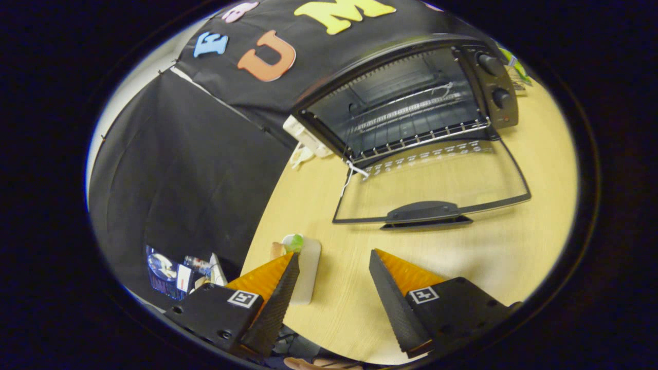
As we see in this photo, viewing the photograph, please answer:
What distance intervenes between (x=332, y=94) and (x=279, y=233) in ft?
1.265

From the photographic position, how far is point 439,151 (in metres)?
0.230

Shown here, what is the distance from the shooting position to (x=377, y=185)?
0.283 metres

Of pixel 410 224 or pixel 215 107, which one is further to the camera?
pixel 215 107

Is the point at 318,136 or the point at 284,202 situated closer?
the point at 318,136

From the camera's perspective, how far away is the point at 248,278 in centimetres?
8.9

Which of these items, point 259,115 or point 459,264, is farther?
point 259,115

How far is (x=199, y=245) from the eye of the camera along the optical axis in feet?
2.374

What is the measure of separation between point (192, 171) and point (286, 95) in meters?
0.676

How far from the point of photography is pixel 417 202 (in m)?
0.211

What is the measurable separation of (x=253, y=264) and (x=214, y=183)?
609 mm

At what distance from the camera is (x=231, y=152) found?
0.795 m

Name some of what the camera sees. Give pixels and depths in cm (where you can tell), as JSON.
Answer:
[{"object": "wire rack", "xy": [416, 137]}, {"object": "floor", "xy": [127, 264]}, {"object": "wooden table", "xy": [513, 247]}, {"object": "white plate", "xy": [308, 272], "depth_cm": 23.5}, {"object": "black toaster oven", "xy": [410, 97]}]

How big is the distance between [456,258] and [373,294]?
0.115m

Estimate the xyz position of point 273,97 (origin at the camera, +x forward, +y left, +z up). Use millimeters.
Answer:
(663, 290, 528)

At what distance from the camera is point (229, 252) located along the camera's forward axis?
0.843 metres

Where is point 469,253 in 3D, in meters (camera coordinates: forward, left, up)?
(0.127, -0.150, -0.077)

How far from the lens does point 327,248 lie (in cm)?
27.3
